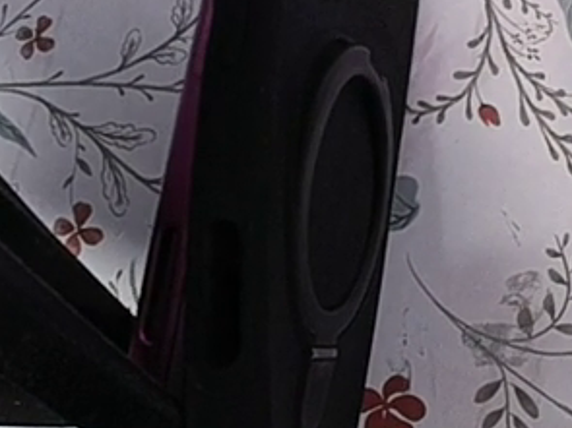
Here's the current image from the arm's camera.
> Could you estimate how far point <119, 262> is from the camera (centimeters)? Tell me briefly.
Estimated at 16.9 cm.
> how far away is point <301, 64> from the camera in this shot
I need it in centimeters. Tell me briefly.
I'd estimate 9.8 cm.
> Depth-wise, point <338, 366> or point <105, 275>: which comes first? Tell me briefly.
It's point <338, 366>.
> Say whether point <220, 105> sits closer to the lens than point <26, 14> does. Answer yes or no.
Yes.
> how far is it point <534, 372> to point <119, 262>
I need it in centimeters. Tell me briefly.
I'd say 10.8 cm.
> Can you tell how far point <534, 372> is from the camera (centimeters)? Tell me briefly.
I'd say 14.9 cm.
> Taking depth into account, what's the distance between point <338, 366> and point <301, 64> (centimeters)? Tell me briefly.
Roughly 6.3 cm.
